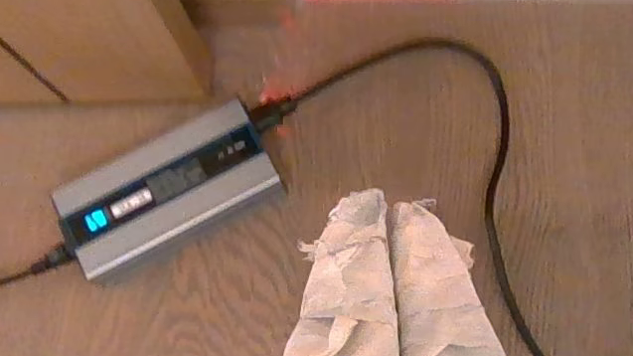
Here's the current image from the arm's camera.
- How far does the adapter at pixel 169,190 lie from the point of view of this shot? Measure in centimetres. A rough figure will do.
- Roughly 68cm from the viewpoint.
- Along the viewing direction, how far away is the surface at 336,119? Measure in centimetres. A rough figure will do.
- I'd estimate 75cm.
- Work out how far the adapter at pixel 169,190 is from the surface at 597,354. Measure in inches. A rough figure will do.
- I get 19in.
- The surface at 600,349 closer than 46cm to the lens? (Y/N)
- N
